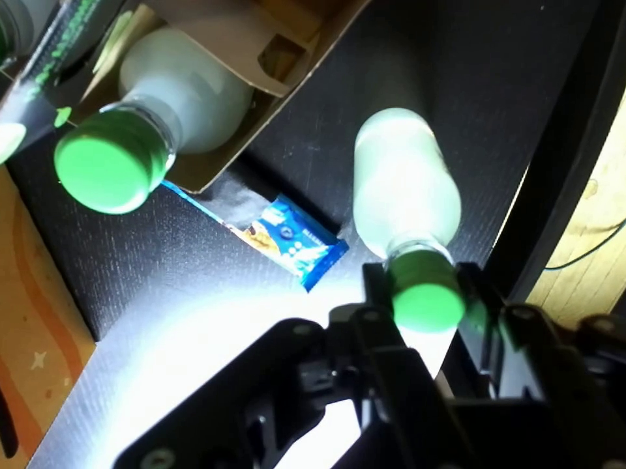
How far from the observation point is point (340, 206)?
1.064ft

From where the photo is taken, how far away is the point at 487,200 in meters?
0.31

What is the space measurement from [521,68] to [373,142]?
0.11 m

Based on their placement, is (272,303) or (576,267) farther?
(576,267)

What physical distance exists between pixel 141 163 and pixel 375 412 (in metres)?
0.09

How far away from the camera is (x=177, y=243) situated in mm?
353

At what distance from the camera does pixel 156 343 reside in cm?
41.6

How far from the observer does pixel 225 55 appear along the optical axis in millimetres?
170

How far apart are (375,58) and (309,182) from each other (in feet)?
0.29

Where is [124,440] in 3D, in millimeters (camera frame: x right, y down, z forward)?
(-195, 214, 505)

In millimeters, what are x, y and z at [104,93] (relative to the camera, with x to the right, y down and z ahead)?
(-82, -55, 192)

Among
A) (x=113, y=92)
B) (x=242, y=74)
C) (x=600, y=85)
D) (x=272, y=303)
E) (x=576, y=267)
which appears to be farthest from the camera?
(x=576, y=267)

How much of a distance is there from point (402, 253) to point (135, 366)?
1.157 ft

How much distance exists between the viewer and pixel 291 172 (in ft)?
1.03

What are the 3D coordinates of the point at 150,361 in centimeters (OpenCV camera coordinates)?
(-14.3, 11.3, 43.0)

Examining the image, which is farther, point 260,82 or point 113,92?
point 113,92

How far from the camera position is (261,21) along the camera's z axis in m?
0.23

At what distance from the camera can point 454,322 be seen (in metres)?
0.14

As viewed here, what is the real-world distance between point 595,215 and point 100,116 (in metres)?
1.27

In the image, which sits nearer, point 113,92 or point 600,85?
point 113,92

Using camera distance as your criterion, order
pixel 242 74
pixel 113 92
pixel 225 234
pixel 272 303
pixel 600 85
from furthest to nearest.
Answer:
pixel 272 303 → pixel 225 234 → pixel 600 85 → pixel 113 92 → pixel 242 74

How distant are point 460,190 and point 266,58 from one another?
16.6 centimetres

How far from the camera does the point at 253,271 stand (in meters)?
0.36
